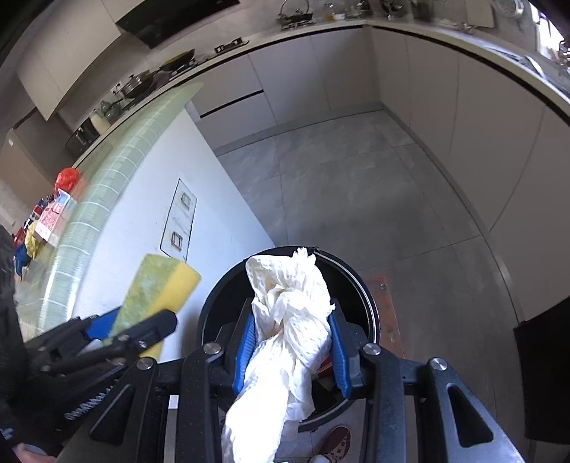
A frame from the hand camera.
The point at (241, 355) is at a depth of 0.07 meters.
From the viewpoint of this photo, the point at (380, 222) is 1.04 meters away.
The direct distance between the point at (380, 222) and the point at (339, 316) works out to 1.04 meters.
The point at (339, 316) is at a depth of 0.10 meters.
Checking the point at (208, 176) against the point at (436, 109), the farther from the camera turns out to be the point at (436, 109).
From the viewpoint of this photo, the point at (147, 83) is 1.39 meters away.
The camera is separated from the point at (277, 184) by 1.42 meters.
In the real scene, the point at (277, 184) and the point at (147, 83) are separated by 1.51 meters, point to point.
